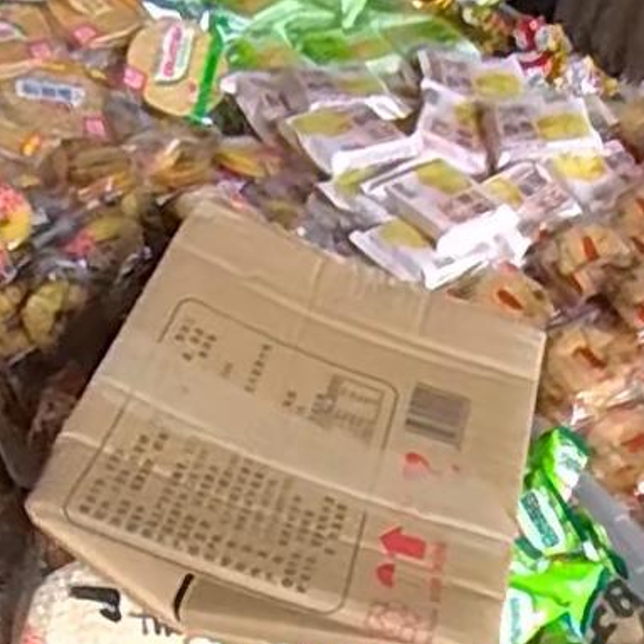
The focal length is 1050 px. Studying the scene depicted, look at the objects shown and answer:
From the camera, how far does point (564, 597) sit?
2.174 feet

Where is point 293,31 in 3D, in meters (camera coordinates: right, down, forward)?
(-0.028, -0.282, 1.073)

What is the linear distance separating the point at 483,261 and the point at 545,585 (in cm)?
27.6

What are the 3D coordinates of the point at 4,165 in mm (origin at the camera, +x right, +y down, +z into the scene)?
(-268, -130, 902)

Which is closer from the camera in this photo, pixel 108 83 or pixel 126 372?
pixel 126 372

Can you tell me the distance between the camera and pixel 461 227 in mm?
826

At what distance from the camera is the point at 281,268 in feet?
2.324

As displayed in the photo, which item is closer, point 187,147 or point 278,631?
point 278,631

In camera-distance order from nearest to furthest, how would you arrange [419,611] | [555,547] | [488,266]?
[419,611]
[555,547]
[488,266]

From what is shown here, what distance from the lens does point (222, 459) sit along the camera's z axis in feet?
1.944

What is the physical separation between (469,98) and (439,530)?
526mm

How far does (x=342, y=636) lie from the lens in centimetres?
53.0

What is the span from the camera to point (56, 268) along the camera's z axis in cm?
76.6

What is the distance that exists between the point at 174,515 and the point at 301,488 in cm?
8.4

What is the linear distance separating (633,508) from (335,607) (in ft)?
0.954

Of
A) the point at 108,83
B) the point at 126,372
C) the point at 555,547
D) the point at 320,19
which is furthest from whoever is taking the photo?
the point at 320,19

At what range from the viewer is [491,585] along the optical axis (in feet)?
1.843

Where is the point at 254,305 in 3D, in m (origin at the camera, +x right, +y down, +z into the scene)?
(-0.044, -0.010, 0.683)

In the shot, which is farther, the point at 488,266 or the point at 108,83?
the point at 108,83

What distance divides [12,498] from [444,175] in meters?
0.423

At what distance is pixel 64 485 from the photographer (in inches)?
20.94

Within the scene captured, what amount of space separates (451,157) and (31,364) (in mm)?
400

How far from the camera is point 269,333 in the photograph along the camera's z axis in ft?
2.209
